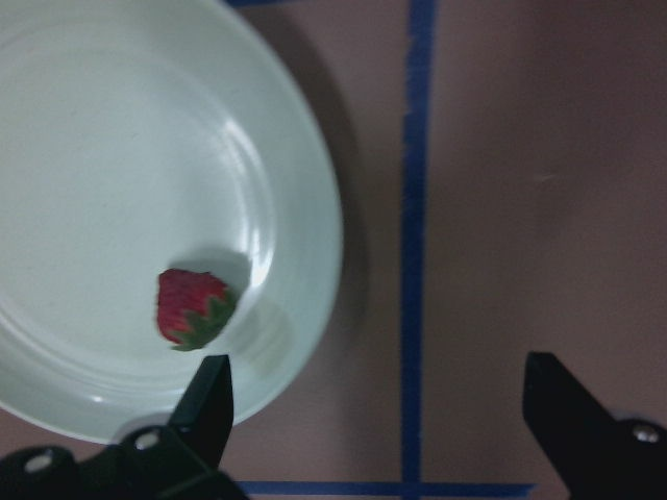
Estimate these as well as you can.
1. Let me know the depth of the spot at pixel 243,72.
It's about 16.7 centimeters away.
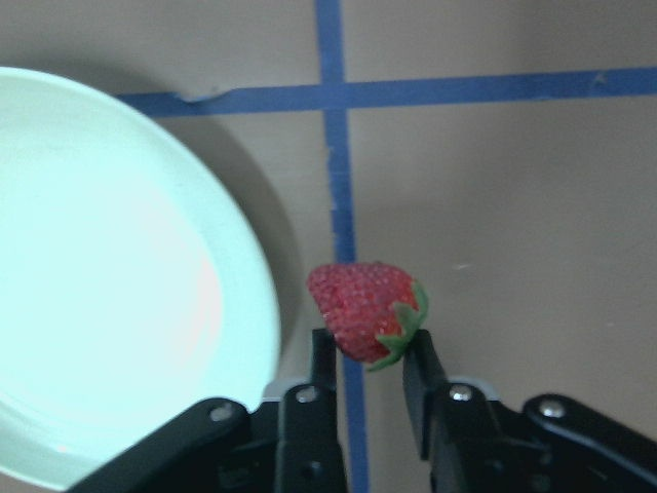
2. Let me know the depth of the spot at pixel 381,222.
It's about 20.3 centimeters away.
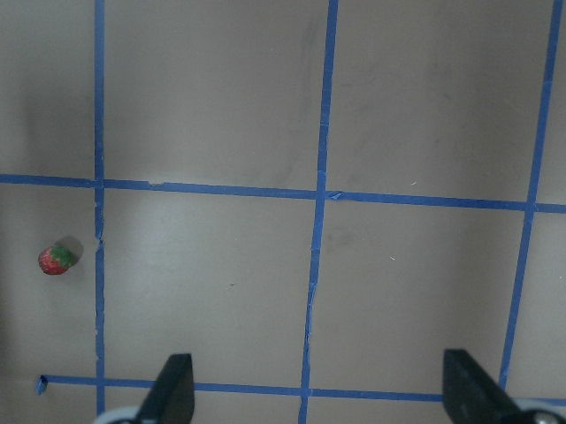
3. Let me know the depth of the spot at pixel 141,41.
It's about 42.8 centimeters away.
